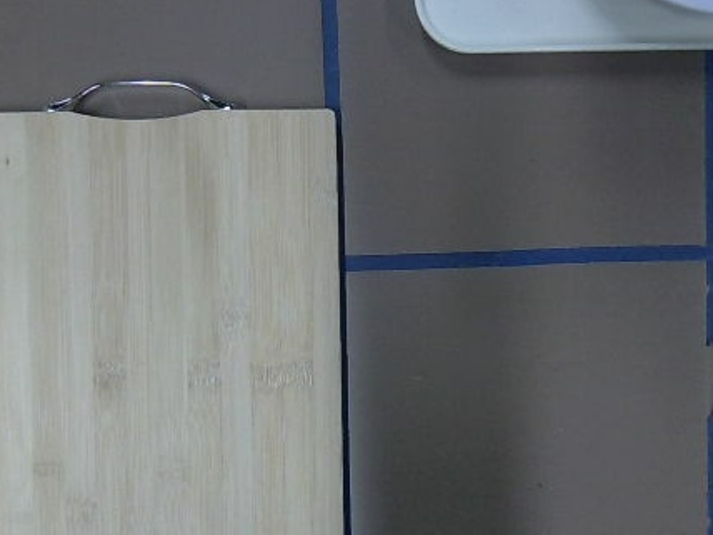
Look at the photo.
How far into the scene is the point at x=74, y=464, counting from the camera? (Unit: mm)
473 mm
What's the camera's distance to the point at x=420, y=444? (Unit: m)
0.484 m
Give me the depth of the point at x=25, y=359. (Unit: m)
0.471 m
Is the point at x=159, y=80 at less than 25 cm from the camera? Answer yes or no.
No
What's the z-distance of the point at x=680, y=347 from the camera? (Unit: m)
0.483 m
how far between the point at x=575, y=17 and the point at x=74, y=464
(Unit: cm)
41.2 cm
